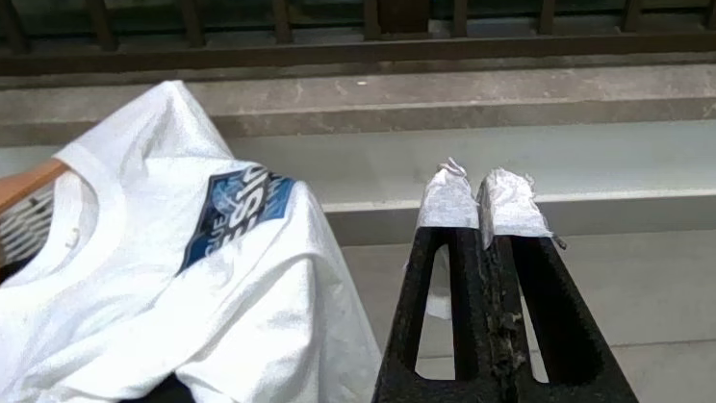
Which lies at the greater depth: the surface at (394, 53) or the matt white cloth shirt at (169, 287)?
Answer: That's the surface at (394, 53).
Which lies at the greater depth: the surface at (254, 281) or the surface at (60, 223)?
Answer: That's the surface at (60, 223).
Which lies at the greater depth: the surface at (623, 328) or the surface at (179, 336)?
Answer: That's the surface at (623, 328).
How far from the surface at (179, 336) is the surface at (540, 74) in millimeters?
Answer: roughly 637 millimeters
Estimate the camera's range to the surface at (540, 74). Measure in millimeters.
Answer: I'd estimate 892 millimeters.
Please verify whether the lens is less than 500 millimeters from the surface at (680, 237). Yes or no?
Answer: no
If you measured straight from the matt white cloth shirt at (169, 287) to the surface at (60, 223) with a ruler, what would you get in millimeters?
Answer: Roughly 193 millimeters in a straight line.
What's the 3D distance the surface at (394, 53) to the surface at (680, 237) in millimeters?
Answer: Somewhere around 565 millimeters.
